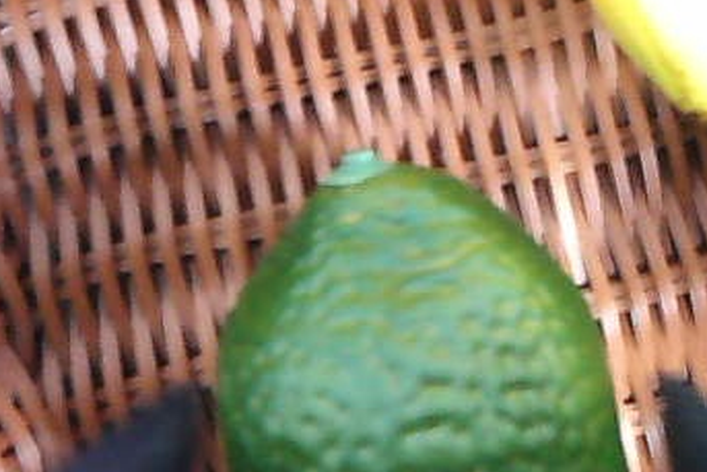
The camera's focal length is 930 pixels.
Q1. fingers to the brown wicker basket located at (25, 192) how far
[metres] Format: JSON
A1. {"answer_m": 0.080}

